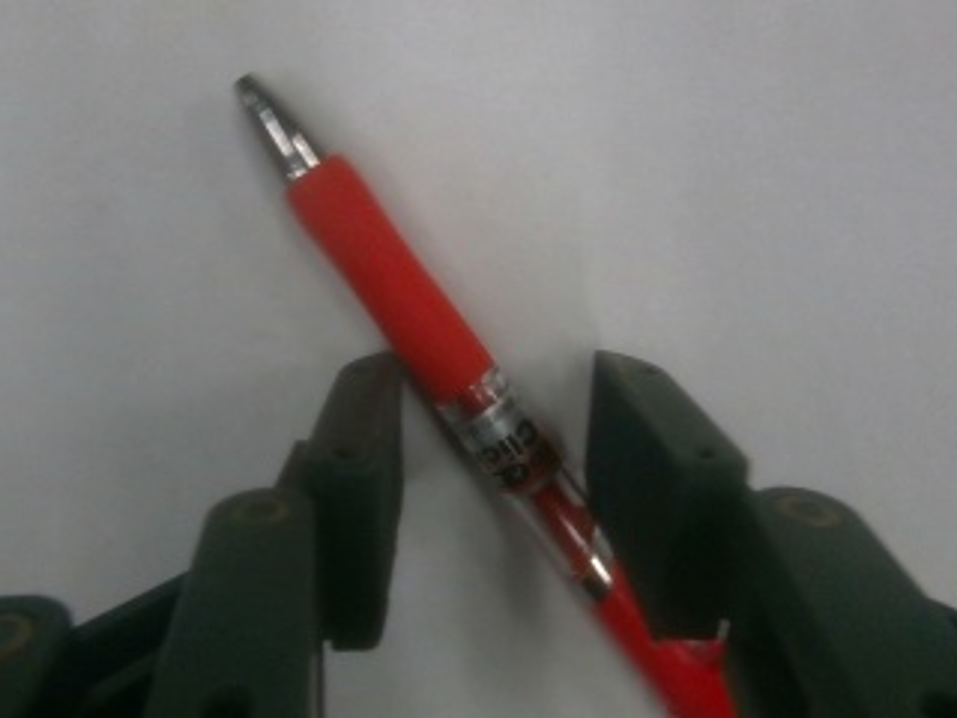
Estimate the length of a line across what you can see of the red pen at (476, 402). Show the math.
True span: about 1.1 cm
Endpoints: (449, 424), (506, 380)
Span in the image = sqrt((506 - 449)^2 + (424 - 380)^2) = 72 px
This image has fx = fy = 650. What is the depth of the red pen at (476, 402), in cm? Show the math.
Depth = focal length * true span / span in the image = 650 * 1.1 / 72 = 9.9 cm
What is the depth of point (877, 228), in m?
0.110
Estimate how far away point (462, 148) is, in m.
0.103
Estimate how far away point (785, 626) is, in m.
0.054
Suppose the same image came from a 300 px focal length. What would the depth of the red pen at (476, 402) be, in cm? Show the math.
Depth = focal length * true span / span in the image = 300 * 1.1 / 72 = 4.6 cm
